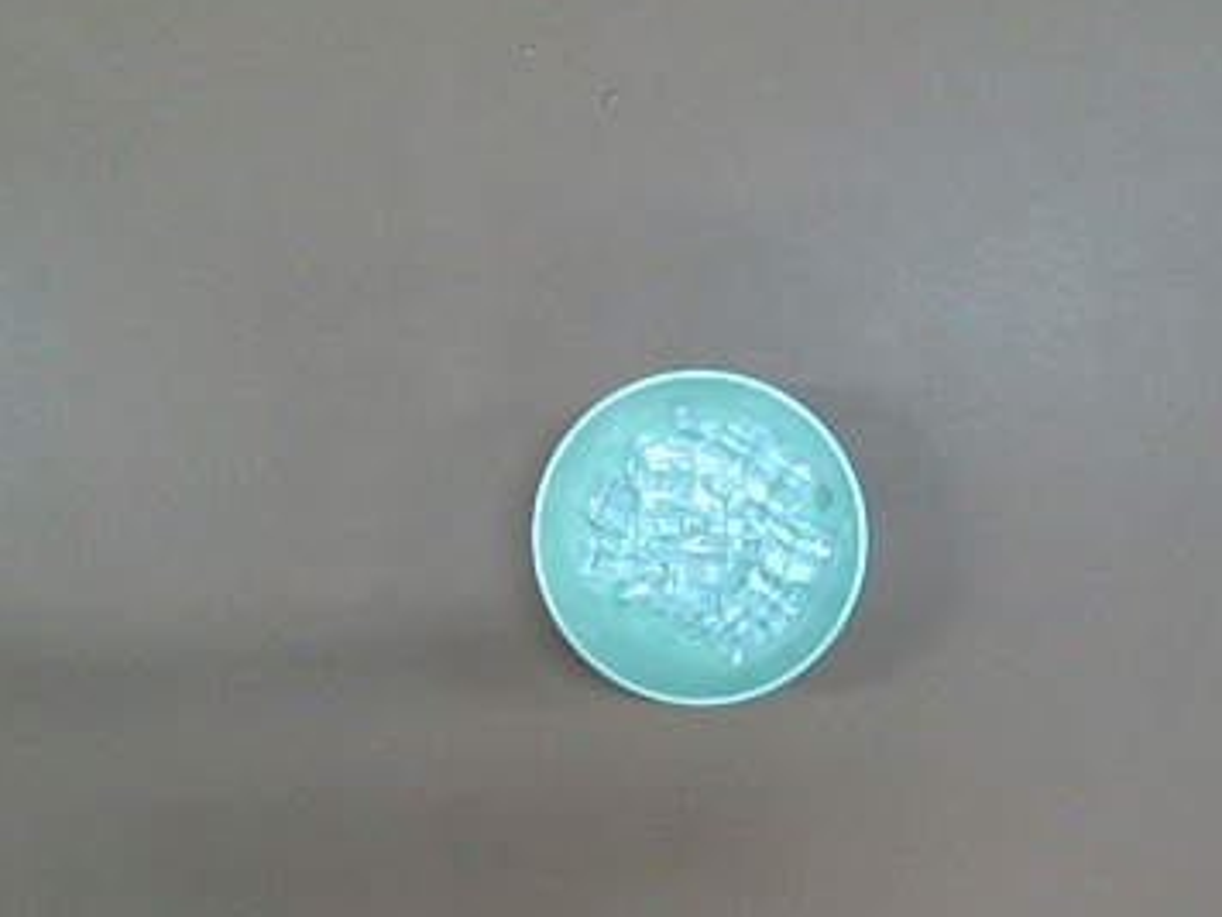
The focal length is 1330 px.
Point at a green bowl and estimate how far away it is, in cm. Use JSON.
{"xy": [629, 647], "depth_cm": 56.1}
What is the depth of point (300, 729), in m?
0.60
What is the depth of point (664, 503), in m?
0.56
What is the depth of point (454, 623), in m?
0.59
